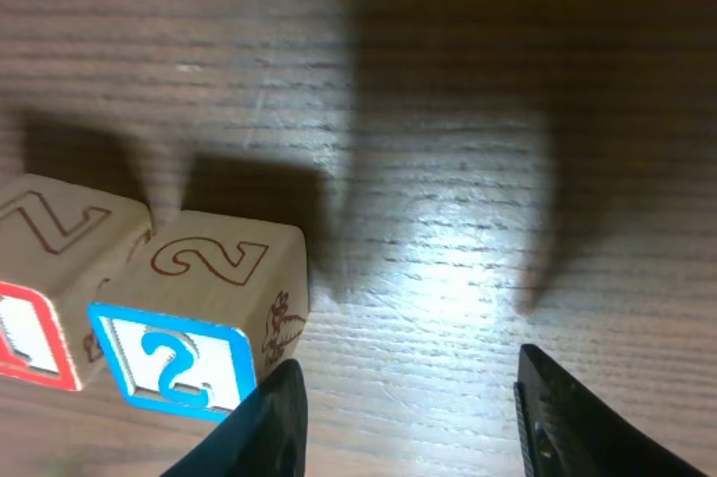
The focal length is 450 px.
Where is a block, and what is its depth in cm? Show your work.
Position in the image: (52, 233)
Opposite edges: (14, 375), (64, 183)
Span in pixels = √((64 − 14)² + (375 − 183)²) = 198 px
Actual span ≈ 4.0 cm
Depth = focal length × actual span / span in pixels = 450 × 4.0 / 198 = 9.1 cm
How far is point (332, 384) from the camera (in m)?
0.12
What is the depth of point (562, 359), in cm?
10.7
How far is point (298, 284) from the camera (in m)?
0.10
